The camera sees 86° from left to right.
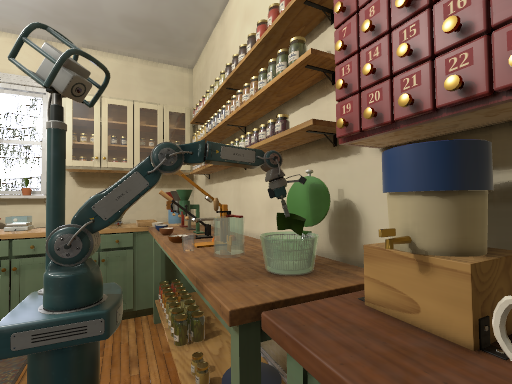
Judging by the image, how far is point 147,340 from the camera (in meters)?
2.209

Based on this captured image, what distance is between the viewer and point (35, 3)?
228.5 cm

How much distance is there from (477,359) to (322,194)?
2.149 ft

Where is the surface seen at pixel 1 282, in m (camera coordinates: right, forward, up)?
(-2.018, 2.159, -0.717)

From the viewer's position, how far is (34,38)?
9.067ft

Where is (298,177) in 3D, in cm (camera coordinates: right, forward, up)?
(21.4, 137.4, 7.3)

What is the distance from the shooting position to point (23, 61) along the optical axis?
2719mm

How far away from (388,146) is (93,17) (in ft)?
9.363

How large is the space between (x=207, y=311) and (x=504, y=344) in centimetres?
219.2

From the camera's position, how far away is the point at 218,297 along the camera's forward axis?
2.282ft

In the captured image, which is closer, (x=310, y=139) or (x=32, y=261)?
(x=310, y=139)

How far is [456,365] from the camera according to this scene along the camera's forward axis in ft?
1.316

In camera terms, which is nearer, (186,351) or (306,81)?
(306,81)

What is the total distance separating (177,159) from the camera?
2.792 feet

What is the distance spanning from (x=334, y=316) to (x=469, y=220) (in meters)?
0.316

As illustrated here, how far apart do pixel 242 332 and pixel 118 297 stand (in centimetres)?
41.9

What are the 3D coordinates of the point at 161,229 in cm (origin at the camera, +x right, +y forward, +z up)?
(-67.3, 193.9, -26.7)

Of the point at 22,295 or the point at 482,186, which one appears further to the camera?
the point at 22,295

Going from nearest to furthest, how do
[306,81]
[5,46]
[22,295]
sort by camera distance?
1. [306,81]
2. [22,295]
3. [5,46]

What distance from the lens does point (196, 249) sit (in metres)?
1.385

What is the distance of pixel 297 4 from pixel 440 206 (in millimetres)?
1007

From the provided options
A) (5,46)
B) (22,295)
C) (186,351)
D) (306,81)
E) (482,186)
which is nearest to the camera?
(482,186)

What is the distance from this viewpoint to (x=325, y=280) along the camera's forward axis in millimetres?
829
